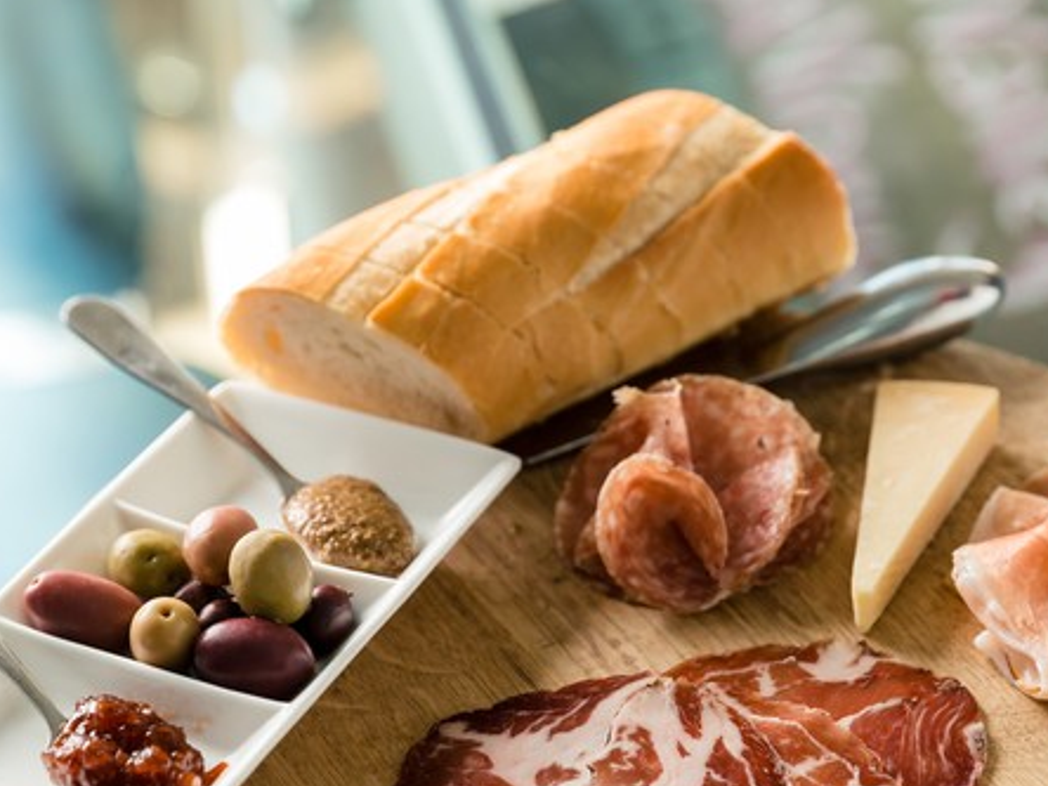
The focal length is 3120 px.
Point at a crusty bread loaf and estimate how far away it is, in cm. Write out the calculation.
Location: (546, 270)
Edge pixels: (239, 364), (834, 180)
Apparent span = sqrt((834 - 239)**2 + (364 - 180)**2) = 623 px
True span ~ 17.3 cm
Distance = focal length * true span / apparent span = 3120 * 17.3 / 623 = 86.6 cm
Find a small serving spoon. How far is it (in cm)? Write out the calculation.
Location: (164, 374)
Edge pixels: (71, 298), (300, 487)
Apparent span = sqrt((300 - 71)**2 + (487 - 298)**2) = 297 px
True span ~ 8.1 cm
Distance = focal length * true span / apparent span = 3120 * 8.1 / 297 = 85.1 cm
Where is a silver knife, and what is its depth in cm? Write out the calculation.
Location: (810, 338)
Edge pixels: (499, 442), (999, 272)
Apparent span = sqrt((999 - 499)**2 + (442 - 272)**2) = 528 px
True span ~ 15.2 cm
Distance = focal length * true span / apparent span = 3120 * 15.2 / 528 = 89.8 cm
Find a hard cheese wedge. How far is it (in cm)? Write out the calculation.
Location: (914, 477)
Edge pixels: (855, 621), (954, 383)
Apparent span = sqrt((954 - 855)**2 + (621 - 383)**2) = 258 px
True span ~ 7.0 cm
Distance = focal length * true span / apparent span = 3120 * 7.0 / 258 = 84.7 cm
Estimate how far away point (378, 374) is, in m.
0.868
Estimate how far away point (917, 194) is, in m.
0.982
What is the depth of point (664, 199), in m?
0.872
